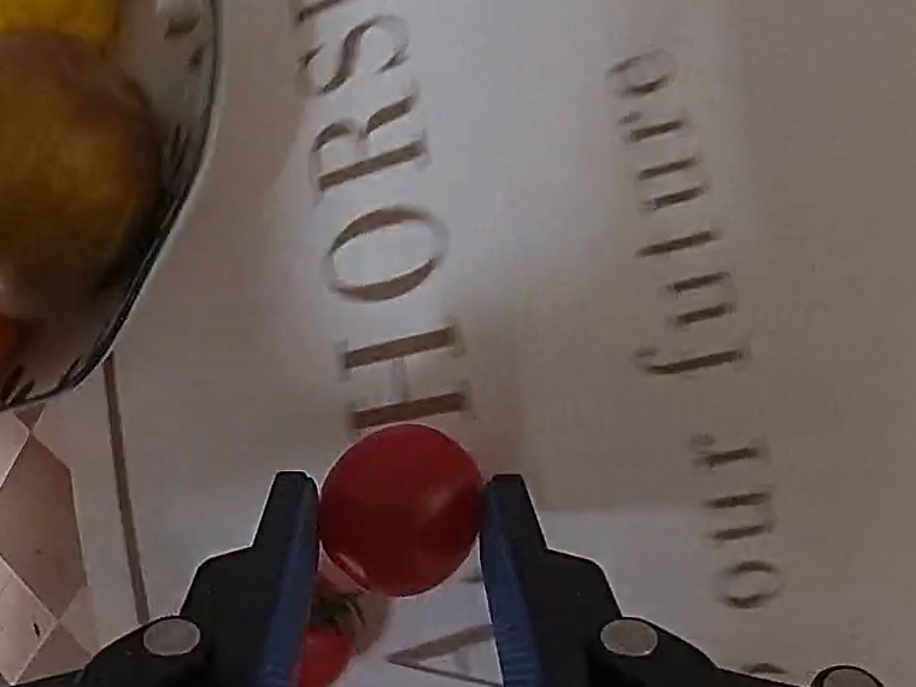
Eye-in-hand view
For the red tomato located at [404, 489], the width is 29 millimeters.
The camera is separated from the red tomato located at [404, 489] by 119 millimeters.
